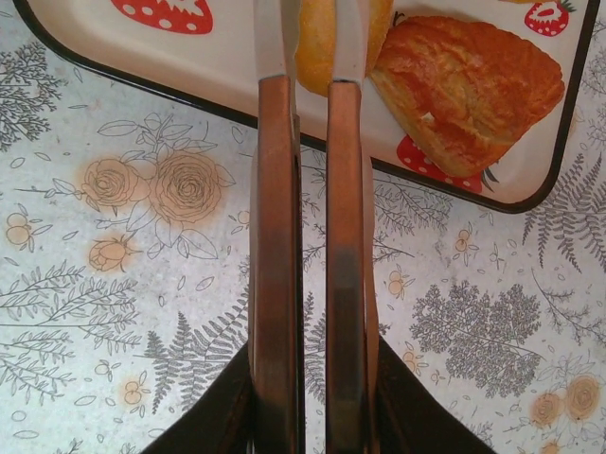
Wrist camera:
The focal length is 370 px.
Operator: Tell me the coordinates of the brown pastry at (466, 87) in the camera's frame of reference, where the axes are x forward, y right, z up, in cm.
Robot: (21.9, 9.7, 8.6)
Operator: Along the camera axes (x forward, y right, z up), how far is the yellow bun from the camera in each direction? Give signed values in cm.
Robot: (19.9, 0.6, 9.4)
